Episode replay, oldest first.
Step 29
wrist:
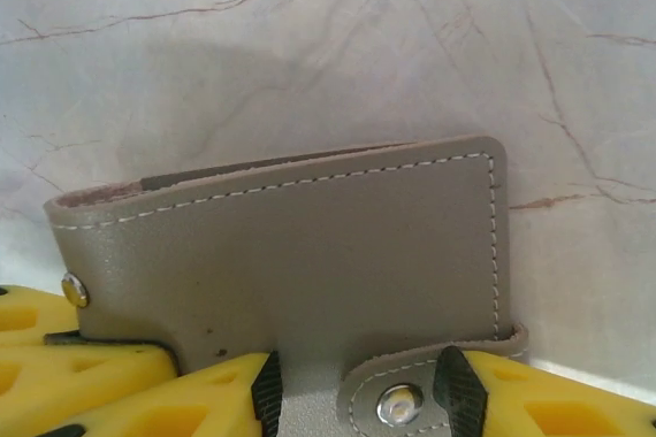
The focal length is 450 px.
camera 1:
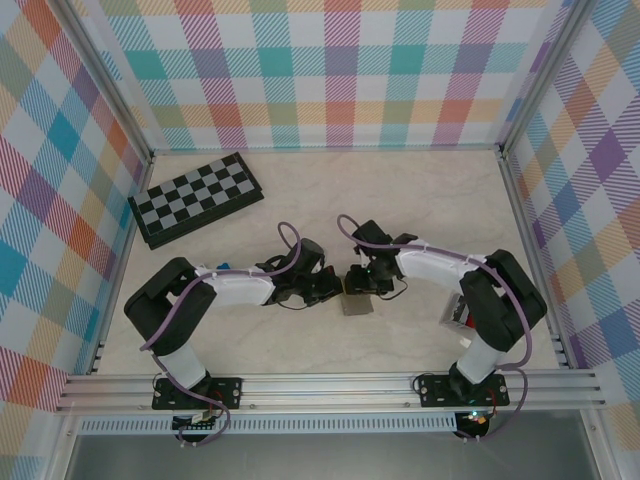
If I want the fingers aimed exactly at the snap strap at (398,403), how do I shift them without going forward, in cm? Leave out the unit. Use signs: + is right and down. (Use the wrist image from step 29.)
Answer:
0.7, 0.5
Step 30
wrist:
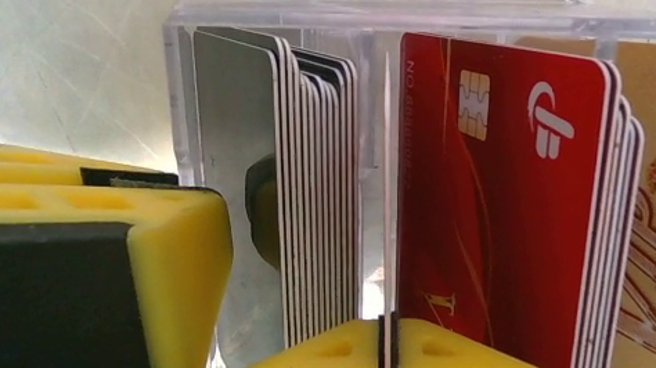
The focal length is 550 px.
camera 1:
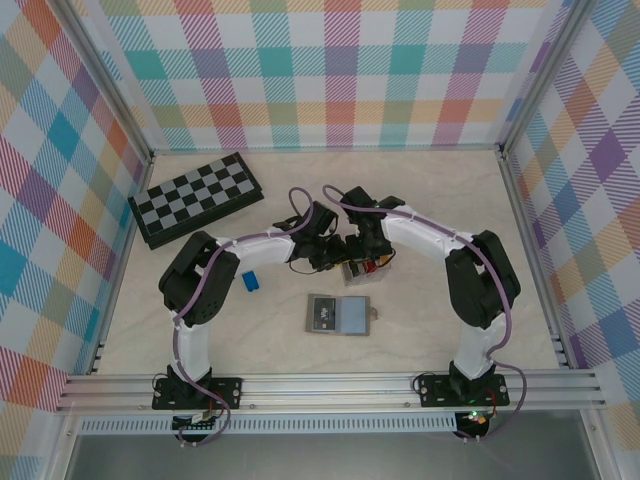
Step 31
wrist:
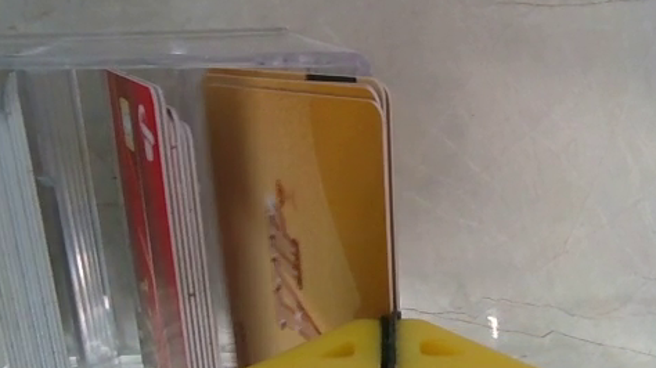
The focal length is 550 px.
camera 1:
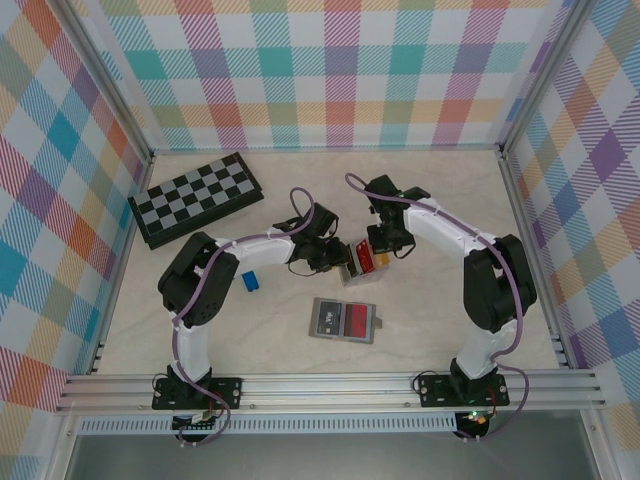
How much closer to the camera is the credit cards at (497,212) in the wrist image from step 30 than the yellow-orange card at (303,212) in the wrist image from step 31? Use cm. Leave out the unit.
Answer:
2.5
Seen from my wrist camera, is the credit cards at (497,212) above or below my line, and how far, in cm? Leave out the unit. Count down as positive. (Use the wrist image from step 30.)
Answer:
-2.7
